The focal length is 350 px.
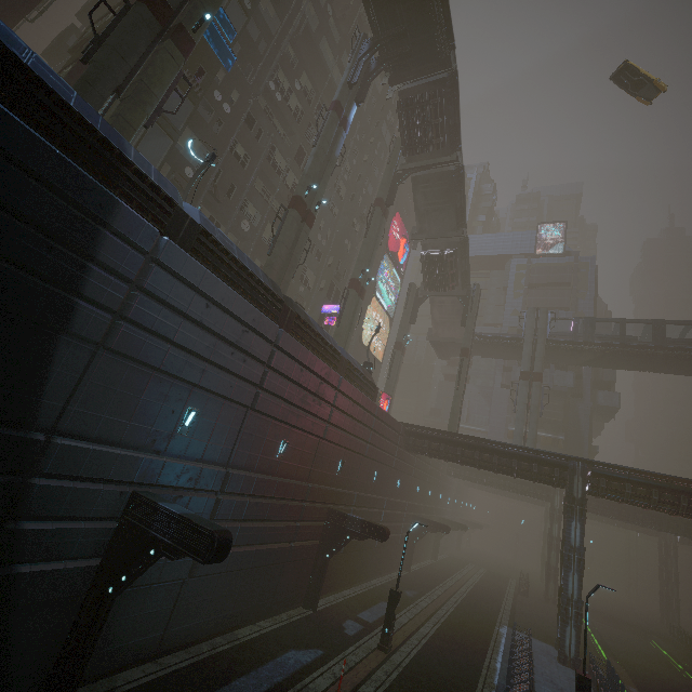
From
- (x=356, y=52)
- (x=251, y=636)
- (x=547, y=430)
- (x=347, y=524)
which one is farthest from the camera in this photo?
(x=547, y=430)

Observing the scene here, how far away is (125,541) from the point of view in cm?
917

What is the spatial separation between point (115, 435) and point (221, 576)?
7.62 m

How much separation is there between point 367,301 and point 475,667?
35092mm

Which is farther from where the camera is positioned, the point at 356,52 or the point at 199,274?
the point at 356,52

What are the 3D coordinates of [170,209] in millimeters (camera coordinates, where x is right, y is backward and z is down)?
(-5483, -10797, -4268)

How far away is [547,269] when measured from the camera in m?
55.9

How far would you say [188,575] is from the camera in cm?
1195

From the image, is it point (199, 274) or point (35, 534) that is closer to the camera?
point (35, 534)

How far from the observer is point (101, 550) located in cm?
927

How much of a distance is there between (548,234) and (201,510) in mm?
69909

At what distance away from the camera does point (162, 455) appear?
36.3 feet

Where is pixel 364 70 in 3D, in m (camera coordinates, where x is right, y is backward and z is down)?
(1.53, -27.89, -22.18)

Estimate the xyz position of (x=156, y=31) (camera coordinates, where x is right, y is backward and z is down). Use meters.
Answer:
(-7.48, -13.64, -12.38)

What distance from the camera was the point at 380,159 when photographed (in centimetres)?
4347

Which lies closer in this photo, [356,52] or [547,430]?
[356,52]

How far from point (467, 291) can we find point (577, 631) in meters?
30.3

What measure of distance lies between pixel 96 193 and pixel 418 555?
42460 millimetres

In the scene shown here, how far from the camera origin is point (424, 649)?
17359mm

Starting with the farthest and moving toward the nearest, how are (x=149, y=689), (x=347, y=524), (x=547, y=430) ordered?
(x=547, y=430) > (x=347, y=524) > (x=149, y=689)

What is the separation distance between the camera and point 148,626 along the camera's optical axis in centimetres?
1087

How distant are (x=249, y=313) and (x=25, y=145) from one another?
730cm

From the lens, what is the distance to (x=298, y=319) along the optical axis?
17.0 m
